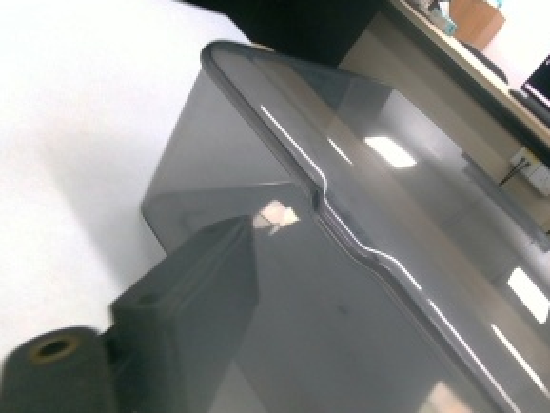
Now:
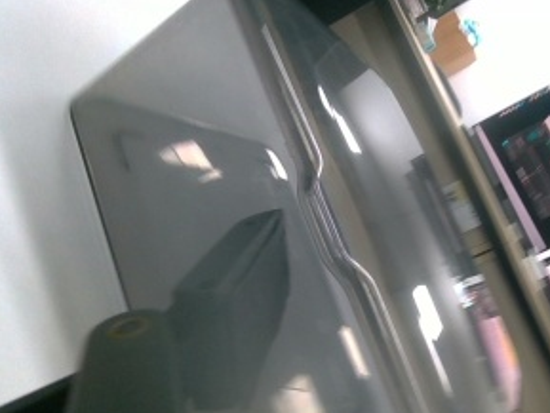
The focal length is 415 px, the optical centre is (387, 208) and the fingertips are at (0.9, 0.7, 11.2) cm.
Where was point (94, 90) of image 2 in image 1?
[152, 190]
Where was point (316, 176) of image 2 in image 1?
[322, 192]
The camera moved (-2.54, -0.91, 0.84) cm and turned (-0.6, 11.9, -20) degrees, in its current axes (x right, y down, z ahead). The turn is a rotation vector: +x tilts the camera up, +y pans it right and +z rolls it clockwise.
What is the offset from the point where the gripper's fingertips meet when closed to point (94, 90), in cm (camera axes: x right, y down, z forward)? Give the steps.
In image 1: (152, 190)
Lens distortion: small
Corrected for the turn = (152, 190) rotated by (0.6, -11.9, 20) degrees = (48, 74)
Disparity in x = 48 − 94 = -46 px
Pixels from centre = 48 − 387 = -339 px
Depth = (focal length × move right − pixels from centre × move ahead) / disparity = (415 × (-2.54) − (-339) × 0.84) / (-46) = (-1054.1 − (-284.76)) / (-46) = -769.34 / (-46) = 16.7 cm
Right of the camera ≈ -12.0 cm
Down from the camera ≈ -4.8 cm
From the fingertips = (right, down, depth) − fingertips = (-12.0, -4.8, 16.7) − (0.9, 0.7, 11.2) = (-12.9, -5.5, 5.5) cm
Between the fingers? no
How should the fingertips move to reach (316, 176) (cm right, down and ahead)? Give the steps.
In image 1: (322, 192)
Lens distortion: small
Corrected for the turn = (322, 192) rotated by (0.6, -11.9, 20) degrees = (242, 149)
Disparity in x = 242 − 316 = -74 px
Pixels from centre = 242 − 387 = -145 px
Depth = (focal length × move right − pixels from centre × move ahead) / disparity = (415 × (-2.54) − (-145) × 0.84) / (-74) = (-1054.1 − (-121.8)) / (-74) = -932.3 / (-74) = 12.6 cm
Right of the camera = (x − centre x) × depth / focal length = (316 − 387) × 12.6 / 415 = -2.2 cm
Down from the camera = (y − centre y) × depth / focal length = (176 − 208) × 12.6 / 415 = -1.0 cm
From the fingertips = (right, down, depth) − fingertips = (-2.2, -1.0, 12.6) − (0.9, 0.7, 11.2) = (-3.1, -1.7, 1.4) cm
Between the fingers? no
